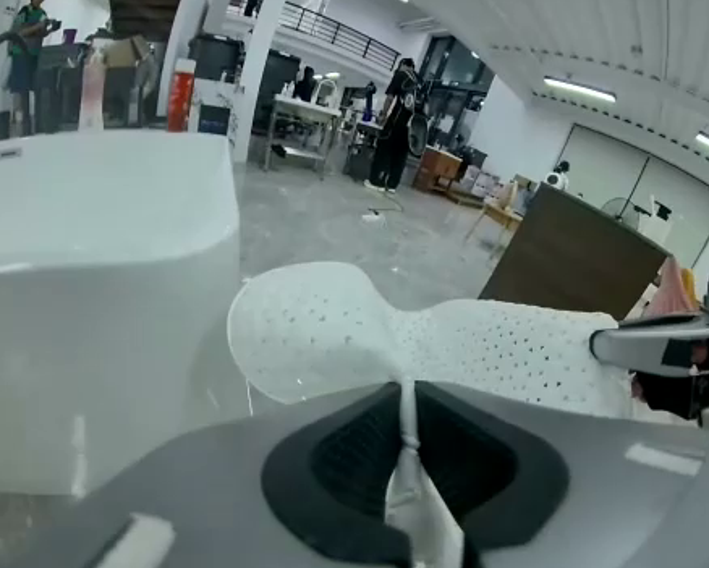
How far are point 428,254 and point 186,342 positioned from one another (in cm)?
169.3

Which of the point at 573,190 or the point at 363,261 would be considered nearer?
the point at 363,261

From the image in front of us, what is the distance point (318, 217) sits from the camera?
5.954 ft

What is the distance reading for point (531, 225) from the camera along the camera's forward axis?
0.67 m

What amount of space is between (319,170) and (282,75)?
1.26m

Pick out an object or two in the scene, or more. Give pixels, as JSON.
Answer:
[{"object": "mat", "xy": [429, 339]}]

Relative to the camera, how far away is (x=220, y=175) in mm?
390

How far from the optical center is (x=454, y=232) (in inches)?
96.64

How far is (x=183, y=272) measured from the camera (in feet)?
0.70

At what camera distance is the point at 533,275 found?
0.69m

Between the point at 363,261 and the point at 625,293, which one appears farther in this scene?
the point at 363,261

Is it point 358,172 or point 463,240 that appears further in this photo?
point 358,172

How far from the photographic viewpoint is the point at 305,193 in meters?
2.19

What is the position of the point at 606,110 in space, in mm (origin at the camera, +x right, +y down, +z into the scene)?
(4334, -3092, 2230)

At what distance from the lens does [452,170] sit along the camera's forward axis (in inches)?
151.62

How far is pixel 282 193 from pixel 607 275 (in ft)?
7.27

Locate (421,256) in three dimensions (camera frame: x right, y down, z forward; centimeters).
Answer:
(48.4, -20.0, 171.2)

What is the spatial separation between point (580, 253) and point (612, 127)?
503.1 cm
